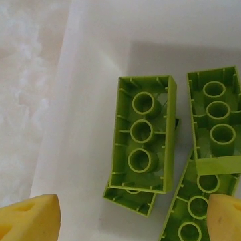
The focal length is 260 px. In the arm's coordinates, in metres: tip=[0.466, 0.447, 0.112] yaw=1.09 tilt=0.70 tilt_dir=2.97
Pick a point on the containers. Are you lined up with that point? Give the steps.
Containers: pixel (72, 113)
Where the gripper would land if lowered straight down: (154, 194)
Error right in the image ≈ -0.036 m
Error up in the image ≈ 0.040 m
Image right, in the arm's axes = (cos(yaw), sin(yaw)) = (cos(1.09), sin(1.09)) = (0.462, 0.887)
Image up, in the arm's axes = (-sin(yaw), cos(yaw)) = (-0.887, 0.462)
Move = error right × image right + error up × image up = -0.036 × (0.462, 0.887) + 0.040 × (-0.887, 0.462) = (-0.052, -0.013) m
Goal = tip + move = (0.466, 0.447) + (-0.052, -0.013) = (0.414, 0.434) m
Distance to move = √((-0.052)² + (-0.013)²) = 0.054 m
Lined up (within 0.02 m)? 0.054 ≥ 0.02, so no
